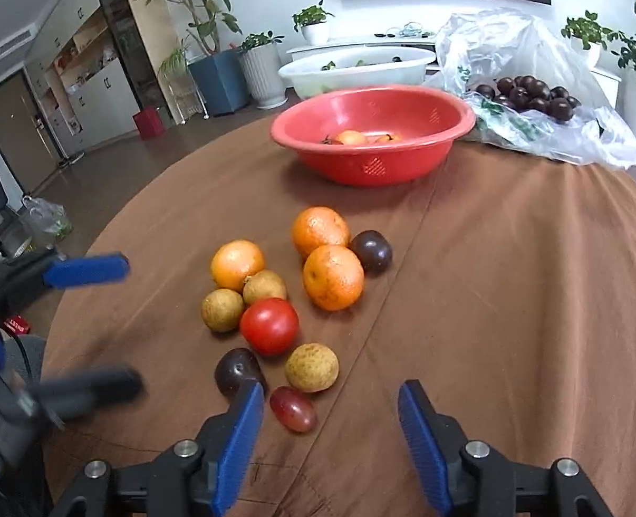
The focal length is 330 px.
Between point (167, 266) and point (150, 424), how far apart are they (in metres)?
0.148

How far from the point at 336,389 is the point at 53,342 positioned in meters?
0.291

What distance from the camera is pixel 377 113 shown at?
361 millimetres

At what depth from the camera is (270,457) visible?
0.442 ft

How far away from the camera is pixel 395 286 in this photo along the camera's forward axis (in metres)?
0.198

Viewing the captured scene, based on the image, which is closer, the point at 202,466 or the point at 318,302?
the point at 202,466

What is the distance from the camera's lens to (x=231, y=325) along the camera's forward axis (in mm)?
191

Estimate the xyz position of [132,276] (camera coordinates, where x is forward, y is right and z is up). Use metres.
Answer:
(0.274, -0.179, -0.011)

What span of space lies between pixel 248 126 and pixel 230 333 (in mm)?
422

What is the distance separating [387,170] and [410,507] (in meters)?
0.233

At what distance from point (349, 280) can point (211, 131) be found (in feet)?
7.791

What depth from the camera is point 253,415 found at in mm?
96

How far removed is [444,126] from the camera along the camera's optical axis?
0.303 m

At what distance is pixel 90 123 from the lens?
3.227 meters

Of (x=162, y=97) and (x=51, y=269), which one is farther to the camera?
(x=162, y=97)

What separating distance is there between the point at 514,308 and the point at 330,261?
0.114 metres

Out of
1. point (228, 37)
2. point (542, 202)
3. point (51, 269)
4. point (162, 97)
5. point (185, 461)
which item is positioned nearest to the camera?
point (185, 461)

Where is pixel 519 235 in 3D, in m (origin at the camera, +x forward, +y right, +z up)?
(0.208, 0.150, 0.022)

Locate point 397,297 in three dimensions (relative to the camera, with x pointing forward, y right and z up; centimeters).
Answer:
(19.1, 4.8, -2.3)

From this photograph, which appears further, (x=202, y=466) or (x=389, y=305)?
(x=389, y=305)

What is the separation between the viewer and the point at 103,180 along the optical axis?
2.235m

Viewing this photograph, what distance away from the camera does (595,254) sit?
180 millimetres

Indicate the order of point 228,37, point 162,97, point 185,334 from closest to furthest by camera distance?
point 185,334 < point 228,37 < point 162,97
